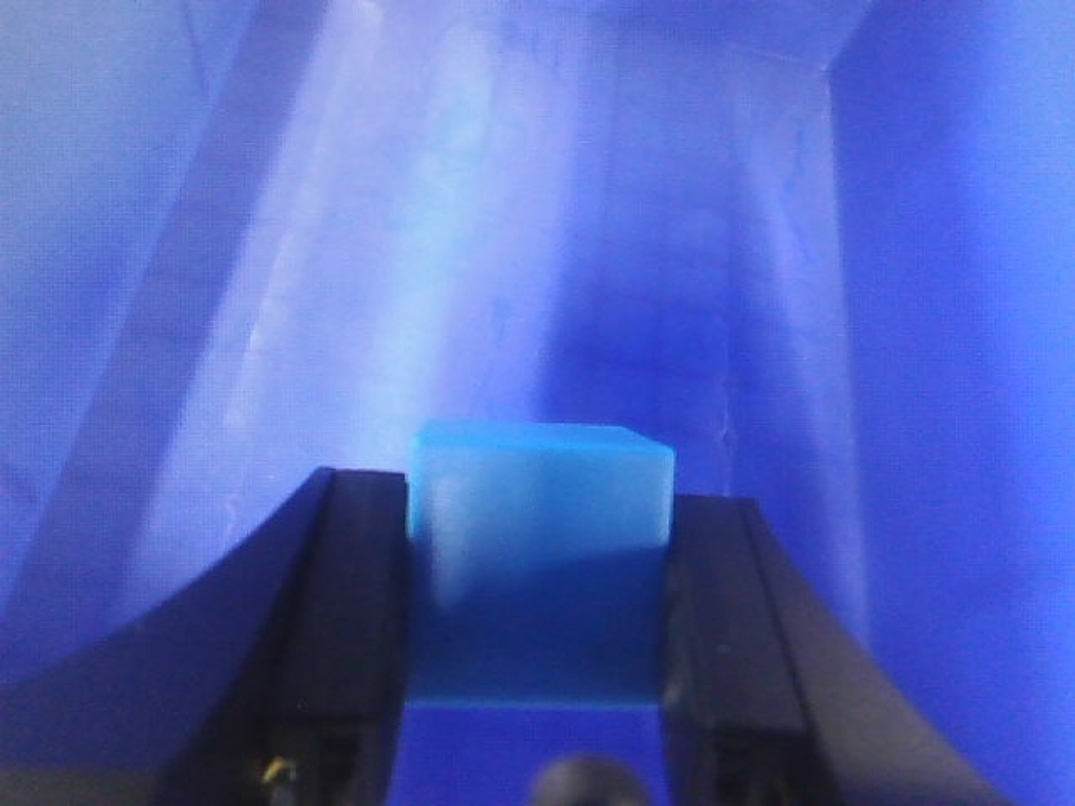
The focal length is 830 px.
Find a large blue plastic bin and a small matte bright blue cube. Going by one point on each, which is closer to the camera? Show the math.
Large blue plastic bin: pixel (840, 303), depth ≈ 39.1 cm
Small matte bright blue cube: pixel (538, 563), depth ≈ 9.7 cm
Compare the depths: 9.7 < 39.1
Closer: small matte bright blue cube
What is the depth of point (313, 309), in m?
0.344
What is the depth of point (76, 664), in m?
0.067
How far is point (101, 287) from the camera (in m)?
0.306
